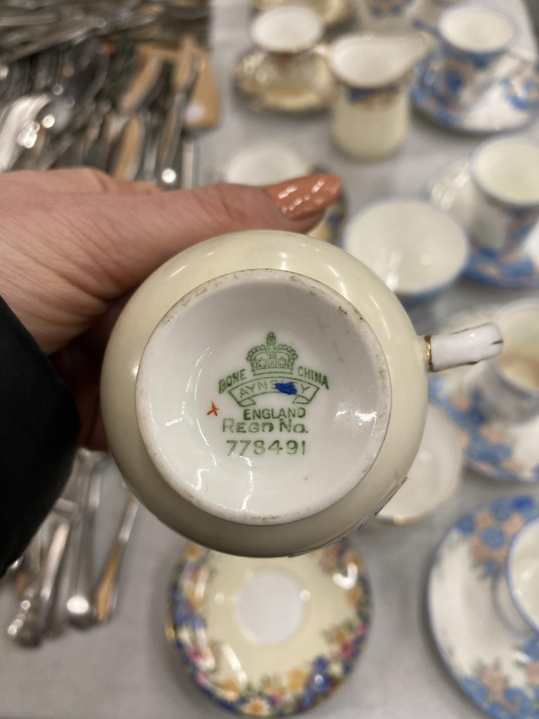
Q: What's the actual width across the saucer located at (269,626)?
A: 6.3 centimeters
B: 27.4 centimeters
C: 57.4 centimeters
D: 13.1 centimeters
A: D: 13.1 centimeters
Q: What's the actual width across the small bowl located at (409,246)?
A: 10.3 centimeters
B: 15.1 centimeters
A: A: 10.3 centimeters
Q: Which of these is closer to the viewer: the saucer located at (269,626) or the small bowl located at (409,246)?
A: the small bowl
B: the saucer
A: B: the saucer
